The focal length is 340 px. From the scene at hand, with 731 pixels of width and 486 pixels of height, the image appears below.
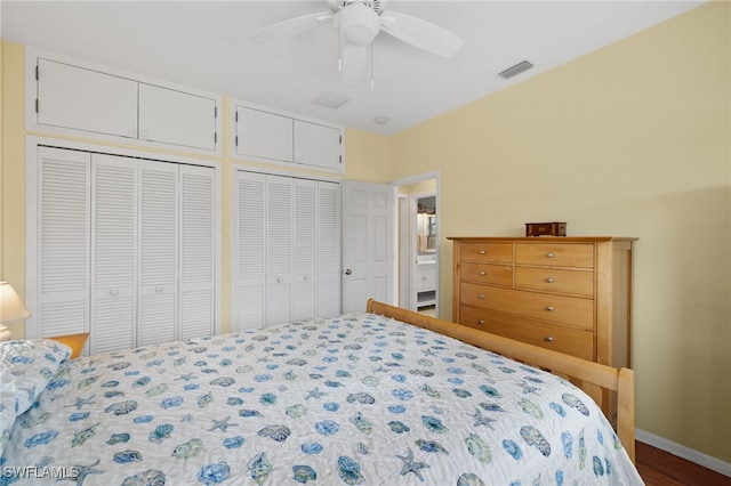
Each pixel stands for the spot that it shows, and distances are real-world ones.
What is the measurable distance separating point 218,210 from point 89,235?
3.24 feet

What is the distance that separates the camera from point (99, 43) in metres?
2.38

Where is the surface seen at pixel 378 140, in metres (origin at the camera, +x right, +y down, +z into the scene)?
(0.17, -1.33, 4.39)

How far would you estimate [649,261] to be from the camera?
7.17 ft

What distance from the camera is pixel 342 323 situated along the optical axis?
7.82 feet

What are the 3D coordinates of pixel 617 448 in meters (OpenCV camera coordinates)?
(0.95, 0.78, 1.28)

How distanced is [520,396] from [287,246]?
281cm

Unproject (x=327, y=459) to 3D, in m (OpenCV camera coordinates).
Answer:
(-0.11, 0.60, 0.93)

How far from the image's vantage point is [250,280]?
3.40m

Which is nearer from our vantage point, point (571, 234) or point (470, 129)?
point (571, 234)

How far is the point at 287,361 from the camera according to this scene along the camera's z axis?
1698 mm

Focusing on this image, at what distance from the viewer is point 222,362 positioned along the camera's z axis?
1683 mm

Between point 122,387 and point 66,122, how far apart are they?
7.55ft

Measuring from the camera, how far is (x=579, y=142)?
8.32 feet

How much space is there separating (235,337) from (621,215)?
268 centimetres

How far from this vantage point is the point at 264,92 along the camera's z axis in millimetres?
3170

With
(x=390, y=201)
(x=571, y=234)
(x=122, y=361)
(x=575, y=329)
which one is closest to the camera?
(x=122, y=361)

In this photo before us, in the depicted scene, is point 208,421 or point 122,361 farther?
point 122,361

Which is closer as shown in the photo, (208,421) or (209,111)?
(208,421)

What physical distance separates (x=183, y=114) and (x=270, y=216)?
119cm

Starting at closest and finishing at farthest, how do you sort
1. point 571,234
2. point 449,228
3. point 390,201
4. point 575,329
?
point 575,329
point 571,234
point 449,228
point 390,201

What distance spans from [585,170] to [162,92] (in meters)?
3.50

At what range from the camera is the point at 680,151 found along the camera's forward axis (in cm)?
207
